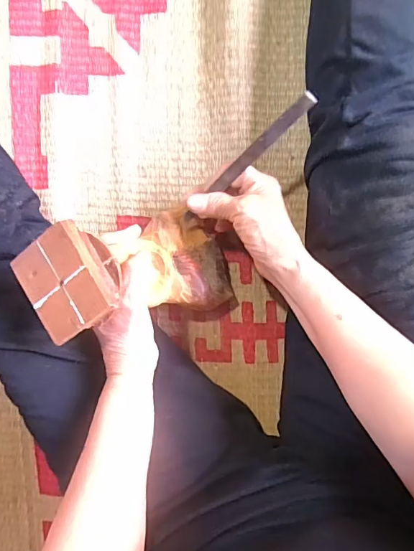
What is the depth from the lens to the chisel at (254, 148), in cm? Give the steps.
Opposite edges: (212, 192), (313, 95)
Physical size parallel to the image plane ~ 13.0 cm
Size in pixels = sqrt((313 - 212)**2 + (192 - 95)**2) = 140 px
Focal length ~ 420 px
Distance = focal length * physical size / size in pixels = 420 * 13.0 / 140 = 39.0 cm
